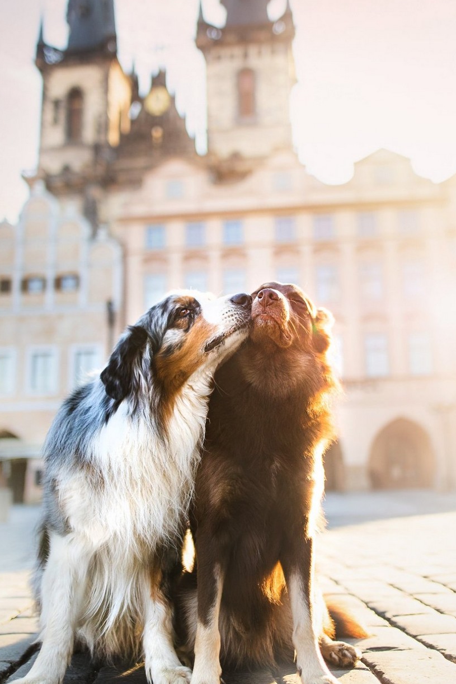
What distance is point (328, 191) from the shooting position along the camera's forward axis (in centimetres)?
2516

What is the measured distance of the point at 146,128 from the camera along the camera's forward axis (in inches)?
1780

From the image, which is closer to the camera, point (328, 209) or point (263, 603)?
point (263, 603)

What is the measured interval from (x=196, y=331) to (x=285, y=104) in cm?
3681

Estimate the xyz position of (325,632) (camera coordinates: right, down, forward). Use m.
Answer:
(0.41, 1.20, 2.70)

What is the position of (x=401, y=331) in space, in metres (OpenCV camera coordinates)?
(6.53, -0.40, 24.19)

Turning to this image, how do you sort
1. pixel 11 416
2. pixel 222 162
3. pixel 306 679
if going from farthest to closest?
pixel 222 162 → pixel 11 416 → pixel 306 679

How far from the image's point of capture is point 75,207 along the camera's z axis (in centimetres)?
3543

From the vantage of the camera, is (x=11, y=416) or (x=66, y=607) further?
(x=11, y=416)

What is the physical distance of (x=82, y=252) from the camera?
25136mm

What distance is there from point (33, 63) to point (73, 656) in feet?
136

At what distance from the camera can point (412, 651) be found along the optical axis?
2.63 metres

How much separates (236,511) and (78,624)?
0.86 meters

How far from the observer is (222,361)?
8.52 feet

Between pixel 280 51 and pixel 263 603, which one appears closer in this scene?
pixel 263 603

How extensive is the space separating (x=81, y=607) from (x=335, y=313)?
2220 cm

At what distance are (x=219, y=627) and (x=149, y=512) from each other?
1.67 feet

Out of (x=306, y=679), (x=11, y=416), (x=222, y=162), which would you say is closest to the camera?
(x=306, y=679)

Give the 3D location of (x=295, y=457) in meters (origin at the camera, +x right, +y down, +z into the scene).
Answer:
(0.25, 0.43, 2.39)

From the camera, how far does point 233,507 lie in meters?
2.33

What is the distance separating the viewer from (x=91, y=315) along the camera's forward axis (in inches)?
952

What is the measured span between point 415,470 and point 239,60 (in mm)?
25948

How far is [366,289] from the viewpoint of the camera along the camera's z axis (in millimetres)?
24737
